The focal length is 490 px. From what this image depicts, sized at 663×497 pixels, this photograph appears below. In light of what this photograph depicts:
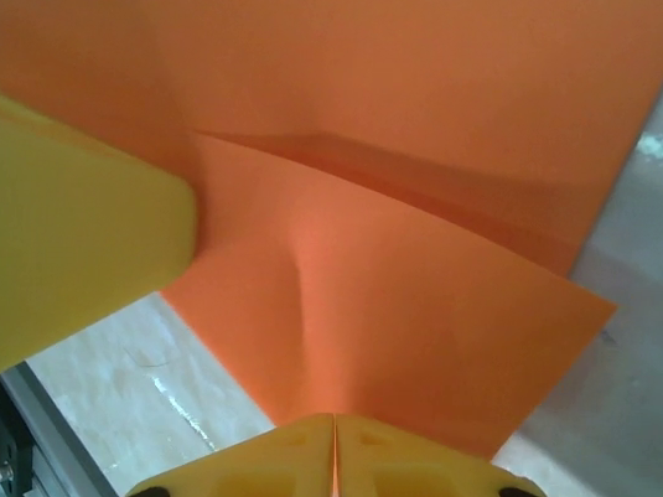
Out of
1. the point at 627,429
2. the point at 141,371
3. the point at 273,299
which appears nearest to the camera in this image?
the point at 627,429

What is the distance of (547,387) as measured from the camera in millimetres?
90

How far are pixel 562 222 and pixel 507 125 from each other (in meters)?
0.020

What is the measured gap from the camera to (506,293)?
9.0 centimetres

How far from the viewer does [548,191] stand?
0.086 meters

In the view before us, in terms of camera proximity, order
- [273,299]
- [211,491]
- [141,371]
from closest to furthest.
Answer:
[211,491] < [273,299] < [141,371]

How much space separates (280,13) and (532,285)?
0.255ft

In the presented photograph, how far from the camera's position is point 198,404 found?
17.4 cm

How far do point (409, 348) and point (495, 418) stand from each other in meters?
0.021

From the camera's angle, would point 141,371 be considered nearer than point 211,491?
No

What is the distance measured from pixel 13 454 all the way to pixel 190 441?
208mm

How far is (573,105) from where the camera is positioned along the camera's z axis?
0.081 metres

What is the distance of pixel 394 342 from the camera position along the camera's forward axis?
0.346 ft

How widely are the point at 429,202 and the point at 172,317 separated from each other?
11.4 cm

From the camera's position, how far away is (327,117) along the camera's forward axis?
4.22 inches

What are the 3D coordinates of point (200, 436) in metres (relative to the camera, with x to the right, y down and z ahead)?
(-0.048, 0.069, 0.177)

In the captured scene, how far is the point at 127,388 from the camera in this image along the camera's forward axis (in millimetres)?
210

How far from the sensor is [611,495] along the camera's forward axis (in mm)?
88

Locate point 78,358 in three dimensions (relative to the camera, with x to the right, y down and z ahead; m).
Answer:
(-0.124, 0.054, 0.238)

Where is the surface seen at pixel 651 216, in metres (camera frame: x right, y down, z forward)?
(0.052, -0.005, 0.078)

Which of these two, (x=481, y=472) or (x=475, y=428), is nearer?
(x=481, y=472)

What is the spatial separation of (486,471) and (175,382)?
14.2cm
